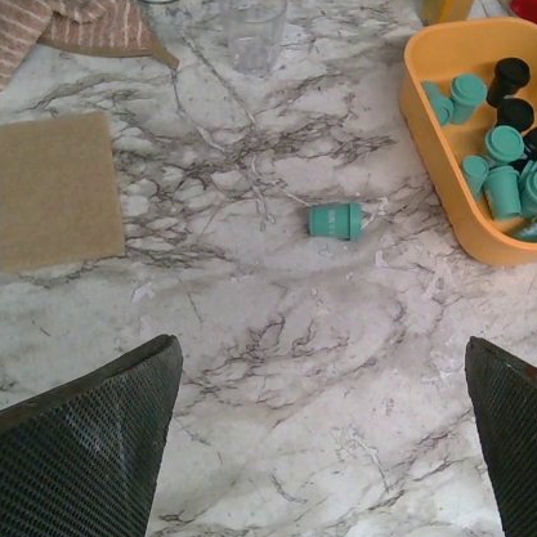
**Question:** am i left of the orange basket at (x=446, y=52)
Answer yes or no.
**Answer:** yes

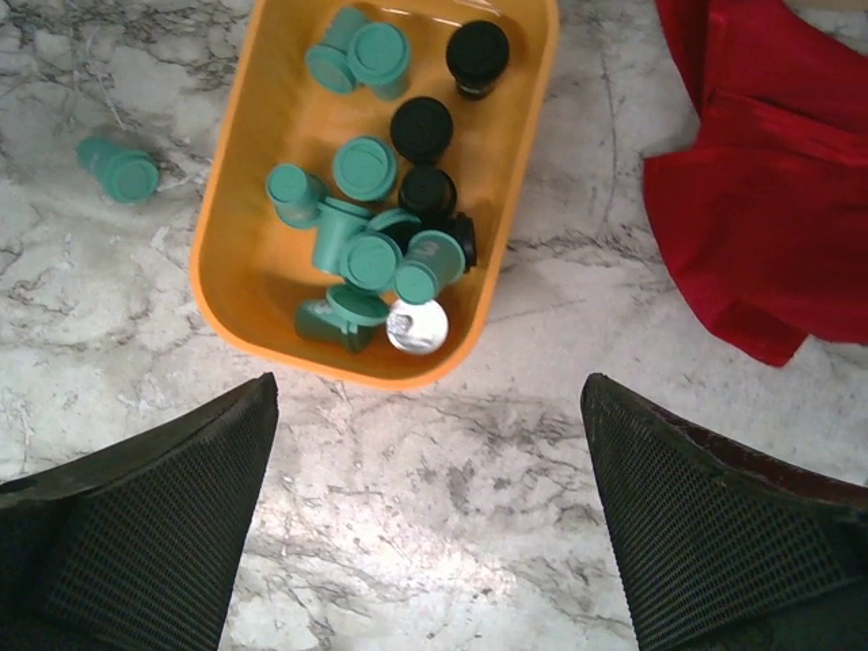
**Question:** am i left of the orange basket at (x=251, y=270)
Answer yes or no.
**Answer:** no

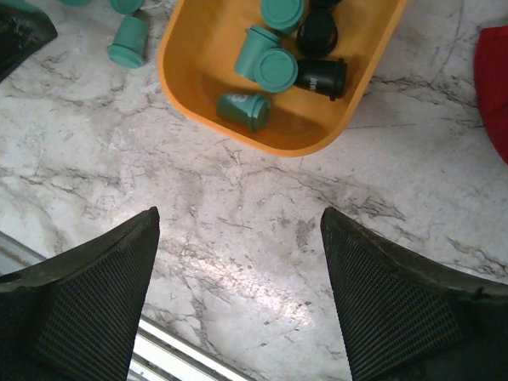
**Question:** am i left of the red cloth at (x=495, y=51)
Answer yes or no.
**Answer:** yes

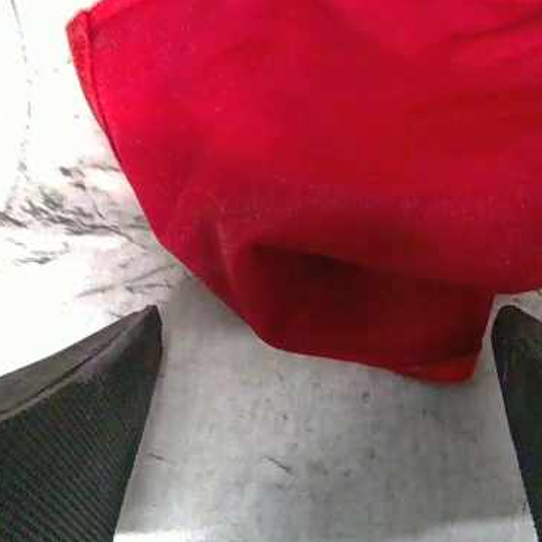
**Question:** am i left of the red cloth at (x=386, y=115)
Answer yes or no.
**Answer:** yes

